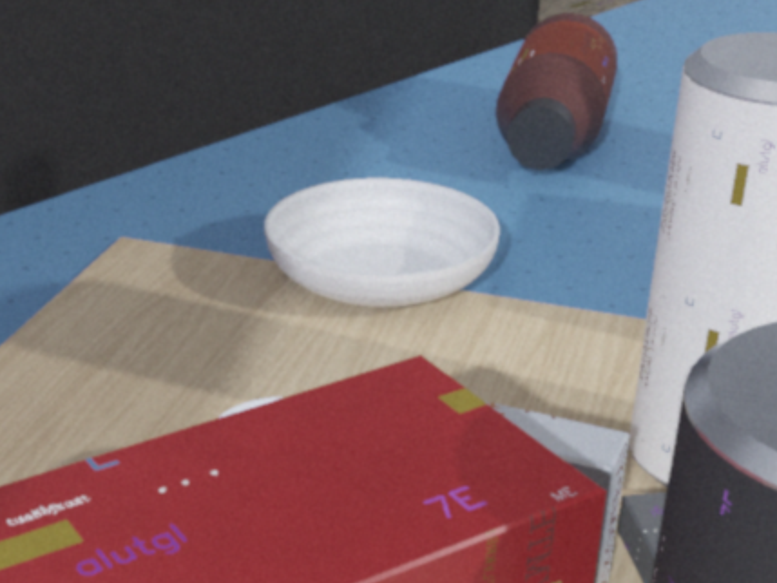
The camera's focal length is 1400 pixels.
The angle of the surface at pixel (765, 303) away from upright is 0°.
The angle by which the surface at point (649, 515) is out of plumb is 90°.
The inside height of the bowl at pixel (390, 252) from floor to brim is 2 cm.
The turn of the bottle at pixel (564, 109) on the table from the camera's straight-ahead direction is 12°.
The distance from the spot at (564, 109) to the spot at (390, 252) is 12 cm.
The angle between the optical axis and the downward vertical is 63°.
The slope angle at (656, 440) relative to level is 90°.
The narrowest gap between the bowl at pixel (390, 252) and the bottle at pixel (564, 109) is 7 cm.
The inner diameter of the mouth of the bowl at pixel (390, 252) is 9 cm.
